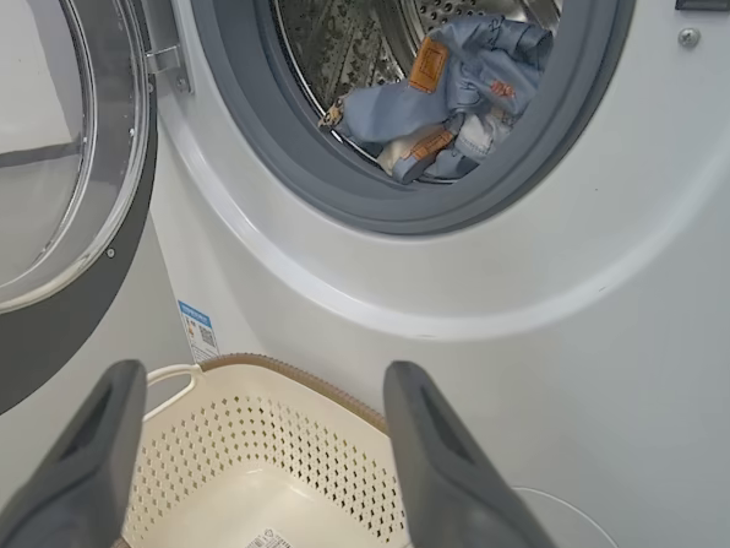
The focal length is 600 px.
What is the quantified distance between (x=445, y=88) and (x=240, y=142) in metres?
0.17

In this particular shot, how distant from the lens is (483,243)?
398 mm

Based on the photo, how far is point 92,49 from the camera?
1.447 ft

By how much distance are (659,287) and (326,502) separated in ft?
1.25

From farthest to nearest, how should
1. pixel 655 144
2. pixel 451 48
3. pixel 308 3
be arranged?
1. pixel 308 3
2. pixel 451 48
3. pixel 655 144

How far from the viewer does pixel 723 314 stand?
30.9cm

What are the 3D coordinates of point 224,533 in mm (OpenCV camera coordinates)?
(-133, 253, 556)

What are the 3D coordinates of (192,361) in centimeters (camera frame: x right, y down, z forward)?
(-23.9, 12.4, 81.0)

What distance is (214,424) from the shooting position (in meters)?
0.60

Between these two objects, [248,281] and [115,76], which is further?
[248,281]

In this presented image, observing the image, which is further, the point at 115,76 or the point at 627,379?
the point at 115,76

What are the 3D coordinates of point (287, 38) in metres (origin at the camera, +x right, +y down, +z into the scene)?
(-0.066, -0.203, 0.512)

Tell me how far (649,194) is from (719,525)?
0.19 meters

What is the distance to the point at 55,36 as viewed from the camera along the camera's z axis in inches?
16.50

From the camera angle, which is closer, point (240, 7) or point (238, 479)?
point (240, 7)

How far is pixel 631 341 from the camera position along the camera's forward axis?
34.5cm

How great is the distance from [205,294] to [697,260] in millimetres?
461

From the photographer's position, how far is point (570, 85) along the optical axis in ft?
1.04

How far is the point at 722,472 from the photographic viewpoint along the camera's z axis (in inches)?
13.64

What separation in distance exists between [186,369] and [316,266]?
17.3 cm

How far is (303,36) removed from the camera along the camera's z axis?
1.753ft

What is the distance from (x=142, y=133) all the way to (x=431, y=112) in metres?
0.24

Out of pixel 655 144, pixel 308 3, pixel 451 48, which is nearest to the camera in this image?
pixel 655 144
